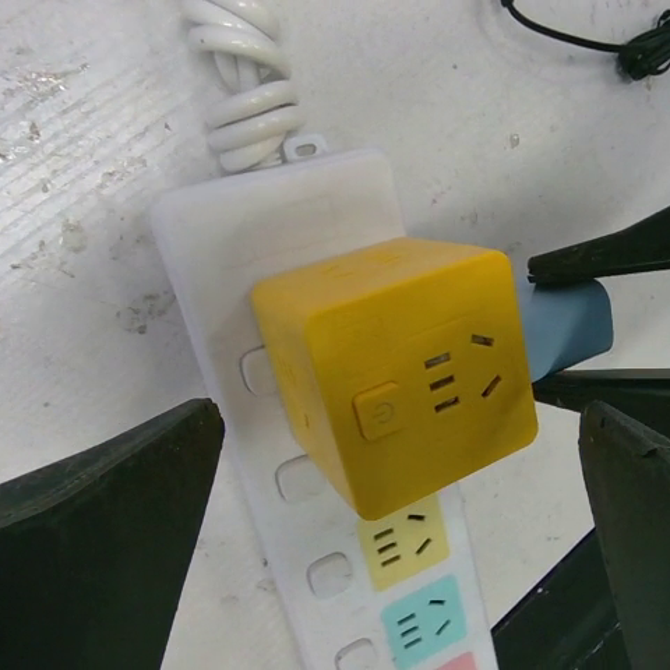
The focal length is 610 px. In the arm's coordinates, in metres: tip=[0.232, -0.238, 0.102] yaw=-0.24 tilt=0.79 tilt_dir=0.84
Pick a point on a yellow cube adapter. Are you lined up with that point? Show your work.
Yellow cube adapter: pixel (395, 371)
Where the gripper would land if it went straight down: (391, 406)
Error right in the picture ≈ 0.001 m
Error up in the picture ≈ 0.008 m
Picture right, in the arm's axes = (cos(yaw), sin(yaw)) = (cos(-0.24), sin(-0.24)) = (0.971, -0.238)
Picture up, in the arm's axes = (-sin(yaw), cos(yaw)) = (0.238, 0.971)
Move = error right · picture right + error up · picture up = 0.001 · (0.971, -0.238) + 0.008 · (0.238, 0.971) = (0.003, 0.008) m
New position = tip + move = (0.232, -0.238) + (0.003, 0.008) = (0.235, -0.230) m
Length of the move = √(0.003² + 0.008²) = 0.009 m
Lined up (within 0.02 m)? 0.009 < 0.02, so yes
